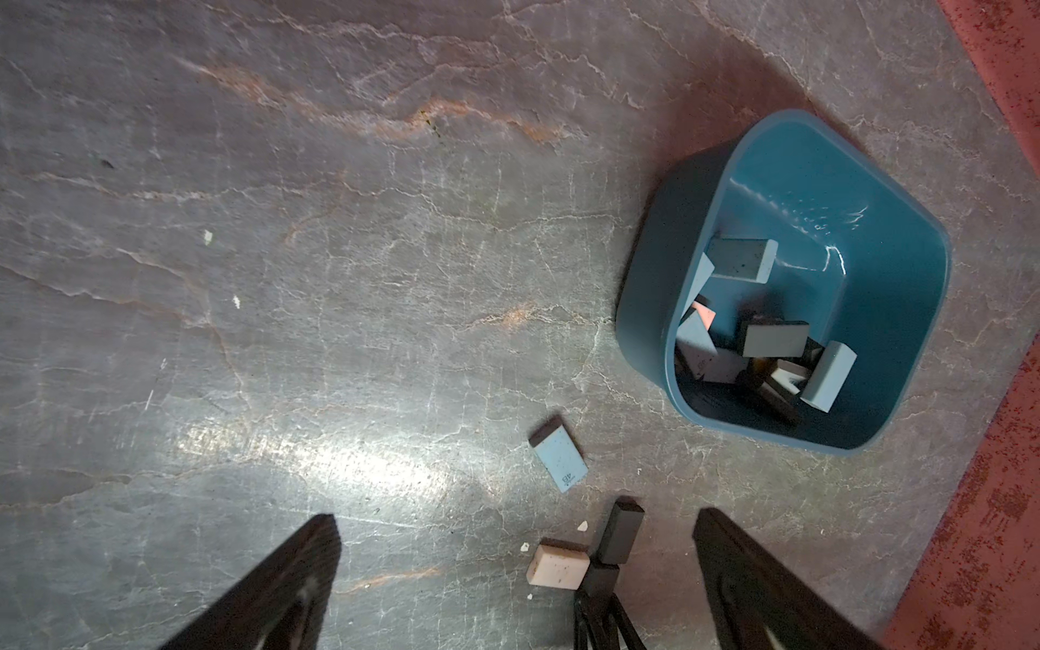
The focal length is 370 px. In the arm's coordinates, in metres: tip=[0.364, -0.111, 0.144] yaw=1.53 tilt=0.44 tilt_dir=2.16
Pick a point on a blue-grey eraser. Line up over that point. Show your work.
Blue-grey eraser: at (554, 448)
Spot straight below the gripper: (435, 367)
Offset right in the image ≈ 0.075 m
Offset up in the image ≈ -0.060 m
Image right, in the arm's axes = (cos(yaw), sin(yaw)) = (cos(1.53), sin(1.53)) = (0.041, 0.999)
Image up, in the arm's axes = (-sin(yaw), cos(yaw)) = (-0.999, 0.041)
Move = offset right * image right + offset up * image up = 0.075 * (0.041, 0.999) + (-0.060) * (-0.999, 0.041) = (0.063, 0.072) m
Goal = tip + move = (0.364, -0.111) + (0.063, 0.072) = (0.427, -0.039) m
Distance to move = sqrt(0.063^2 + 0.072^2) = 0.096 m
Lined up already (within 0.02 m)? 0.096 >= 0.02, so no
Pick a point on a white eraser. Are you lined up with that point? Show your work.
White eraser: at (825, 384)
Spot straight below the gripper: (435, 367)
Offset right in the image ≈ 0.263 m
Offset up in the image ≈ -0.026 m
Image right, in the arm's axes = (cos(yaw), sin(yaw)) = (cos(1.53), sin(1.53)) = (0.041, 0.999)
Image up, in the arm's axes = (-sin(yaw), cos(yaw)) = (-0.999, 0.041)
Move = offset right * image right + offset up * image up = 0.263 * (0.041, 0.999) + (-0.026) * (-0.999, 0.041) = (0.037, 0.262) m
Goal = tip + move = (0.364, -0.111) + (0.037, 0.262) = (0.401, 0.151) m
Distance to move = sqrt(0.037^2 + 0.262^2) = 0.265 m
Lined up (within 0.02 m)? 0.265 >= 0.02, so no
